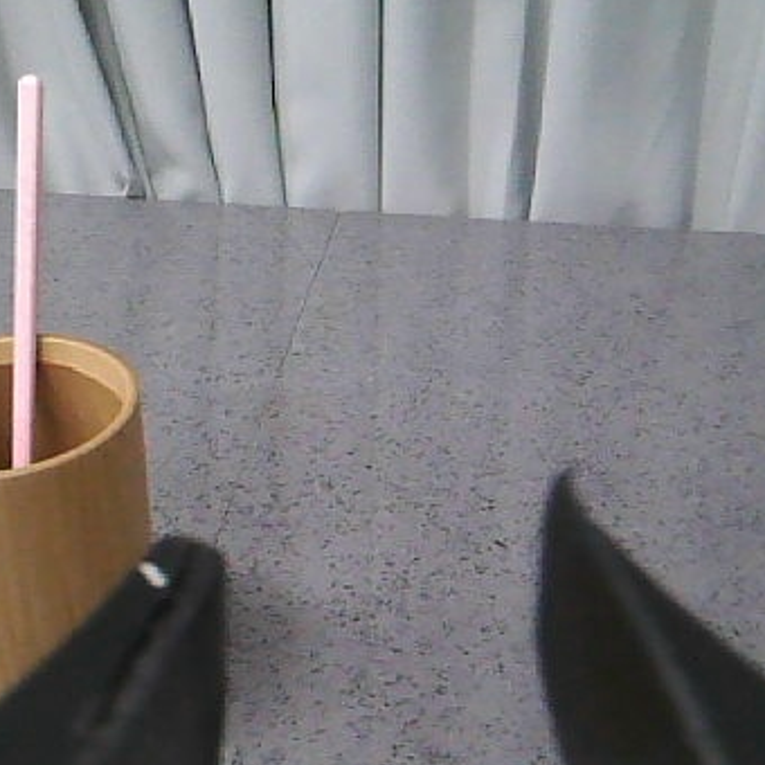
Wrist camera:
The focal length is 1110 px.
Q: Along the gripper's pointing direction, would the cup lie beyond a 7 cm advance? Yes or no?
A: Yes
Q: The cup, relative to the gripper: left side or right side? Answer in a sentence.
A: The answer is left.
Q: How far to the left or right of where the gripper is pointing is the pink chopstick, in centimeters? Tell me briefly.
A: Around 11.5 cm to the left.
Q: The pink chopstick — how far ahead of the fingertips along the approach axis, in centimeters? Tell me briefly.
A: Around 27.8 cm to go.
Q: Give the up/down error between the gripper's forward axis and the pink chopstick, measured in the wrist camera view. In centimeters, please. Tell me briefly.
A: About 0.5 cm up.
